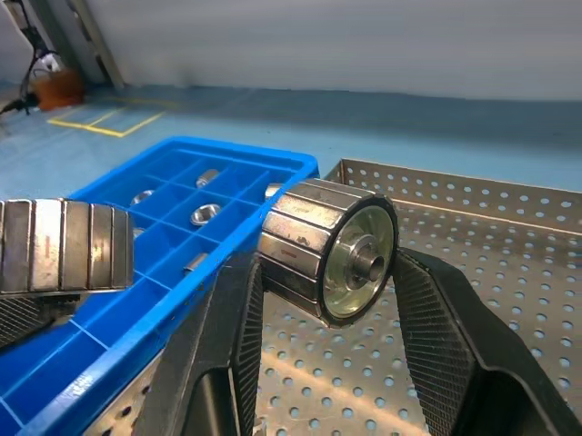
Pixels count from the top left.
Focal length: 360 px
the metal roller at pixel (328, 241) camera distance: 8.4 centimeters
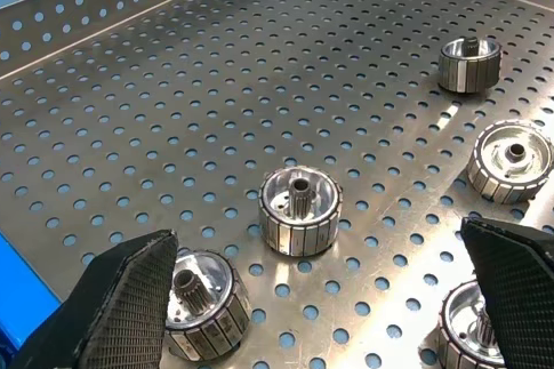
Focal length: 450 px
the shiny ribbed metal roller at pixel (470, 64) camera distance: 28.5 centimeters
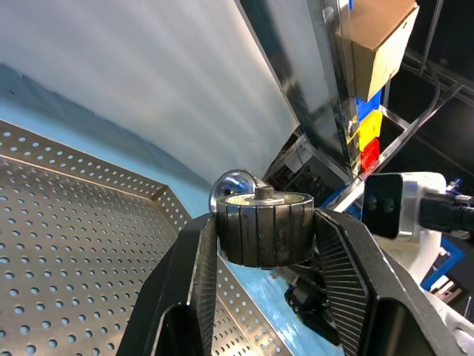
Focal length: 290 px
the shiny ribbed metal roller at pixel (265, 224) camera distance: 9.2 centimeters
